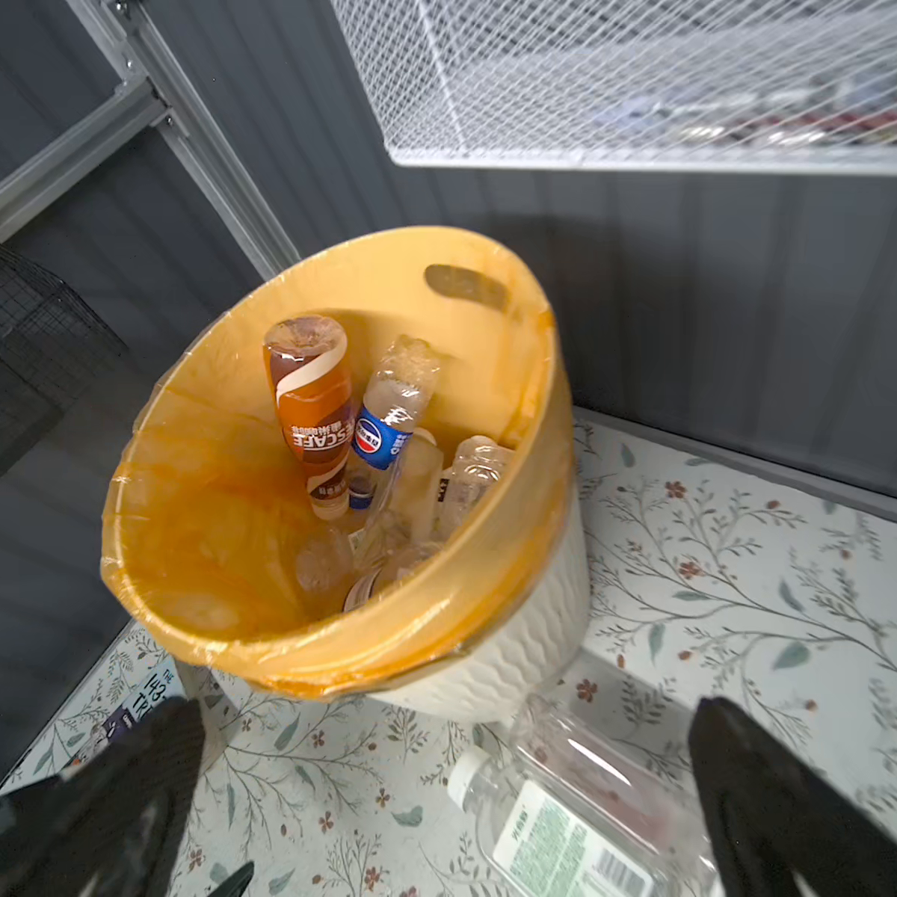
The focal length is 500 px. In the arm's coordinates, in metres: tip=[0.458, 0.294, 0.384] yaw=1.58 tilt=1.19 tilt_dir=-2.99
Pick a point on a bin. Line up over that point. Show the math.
Bin: pixel (476, 627)
Spot straight below the gripper: (612, 850)
Offset right in the image: about -0.031 m
Offset up in the image: about 0.067 m
Image right, in the arm's axes = (cos(yaw), sin(yaw)) = (cos(1.58), sin(1.58)) = (-0.009, 1.000)
Image up, in the arm's axes = (-sin(yaw), cos(yaw)) = (-1.000, -0.009)
Move = offset right * image right + offset up * image up = -0.031 * (-0.009, 1.000) + 0.067 * (-1.000, -0.009) = (-0.067, -0.032) m
Goal = tip + move = (0.458, 0.294) + (-0.067, -0.032) = (0.391, 0.262) m
Length of the move = sqrt((-0.067)^2 + (-0.032)^2) = 0.074 m
Lined up before the move (within 0.02 m)? 0.074 >= 0.02, so no
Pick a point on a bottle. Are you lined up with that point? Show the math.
Bottle: pixel (306, 344)
Spot straight below the gripper: (612, 850)
Offset right in the image: about -0.139 m
Offset up in the image: about 0.249 m
Image right, in the arm's axes = (cos(yaw), sin(yaw)) = (cos(1.58), sin(1.58)) = (-0.009, 1.000)
Image up, in the arm's axes = (-sin(yaw), cos(yaw)) = (-1.000, -0.009)
Move = offset right * image right + offset up * image up = -0.139 * (-0.009, 1.000) + 0.249 * (-1.000, -0.009) = (-0.248, -0.141) m
Goal = tip + move = (0.458, 0.294) + (-0.248, -0.141) = (0.210, 0.153) m
Length of the move = sqrt((-0.248)^2 + (-0.141)^2) = 0.285 m
Lined up (within 0.02 m)? 0.285 >= 0.02, so no
